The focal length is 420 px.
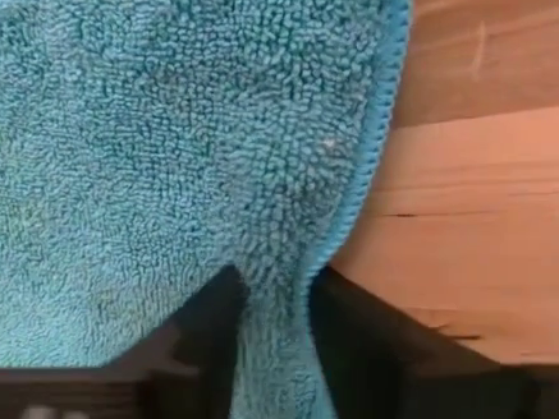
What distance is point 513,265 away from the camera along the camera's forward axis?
0.09m

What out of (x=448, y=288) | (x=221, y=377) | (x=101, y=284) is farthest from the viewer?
(x=101, y=284)

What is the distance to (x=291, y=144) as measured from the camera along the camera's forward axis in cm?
9.1

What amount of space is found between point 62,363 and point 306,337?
0.09 metres

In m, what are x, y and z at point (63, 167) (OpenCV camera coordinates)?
(-0.060, -0.012, 0.110)

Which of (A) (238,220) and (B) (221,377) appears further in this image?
(A) (238,220)

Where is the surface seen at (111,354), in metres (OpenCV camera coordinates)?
(-0.052, 0.045, 0.123)

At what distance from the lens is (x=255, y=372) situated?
107 millimetres

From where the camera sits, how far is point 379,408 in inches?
2.66

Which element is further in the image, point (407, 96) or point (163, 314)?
point (163, 314)

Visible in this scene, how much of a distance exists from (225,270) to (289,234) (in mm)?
18

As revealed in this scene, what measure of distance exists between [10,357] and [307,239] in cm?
12.0

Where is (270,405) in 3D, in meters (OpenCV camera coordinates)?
(-0.003, 0.052, 0.109)

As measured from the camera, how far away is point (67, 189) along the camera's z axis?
112 millimetres

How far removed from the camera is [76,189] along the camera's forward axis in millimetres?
111

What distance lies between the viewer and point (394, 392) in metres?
0.06

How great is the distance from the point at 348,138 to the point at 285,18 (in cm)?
2.8

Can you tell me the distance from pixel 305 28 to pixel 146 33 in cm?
3.7

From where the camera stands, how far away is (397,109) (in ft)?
0.29

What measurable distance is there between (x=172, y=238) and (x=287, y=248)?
30 mm

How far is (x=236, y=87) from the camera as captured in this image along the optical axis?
9.3 cm

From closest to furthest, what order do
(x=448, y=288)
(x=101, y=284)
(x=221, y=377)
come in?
(x=221, y=377)
(x=448, y=288)
(x=101, y=284)

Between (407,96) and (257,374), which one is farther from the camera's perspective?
(257,374)
